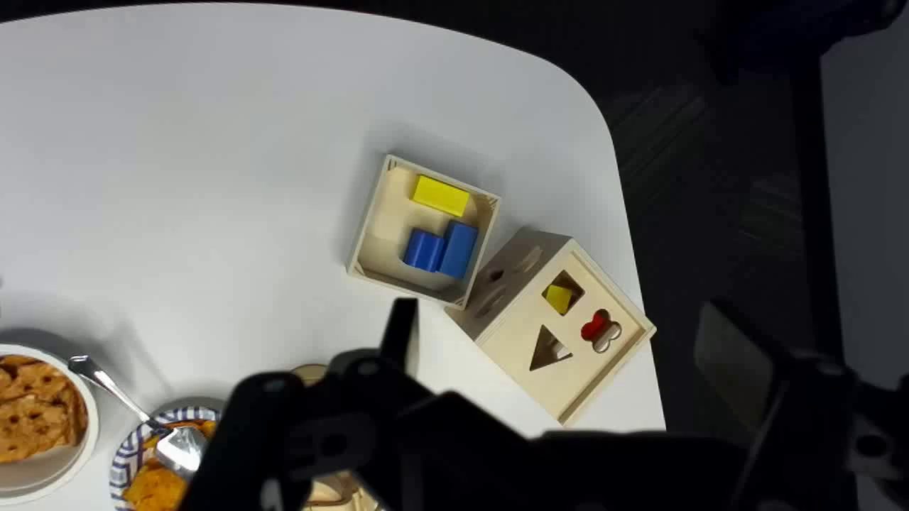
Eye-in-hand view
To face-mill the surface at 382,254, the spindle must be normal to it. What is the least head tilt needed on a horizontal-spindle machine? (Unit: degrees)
87 deg.
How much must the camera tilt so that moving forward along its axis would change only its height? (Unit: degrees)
15 deg.
